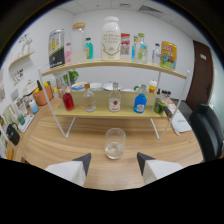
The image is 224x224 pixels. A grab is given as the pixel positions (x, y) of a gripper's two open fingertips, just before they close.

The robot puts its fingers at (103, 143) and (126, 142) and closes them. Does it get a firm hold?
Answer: Yes

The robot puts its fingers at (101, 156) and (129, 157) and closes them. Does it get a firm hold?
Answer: No

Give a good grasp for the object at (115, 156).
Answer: [[102, 140], [128, 141]]

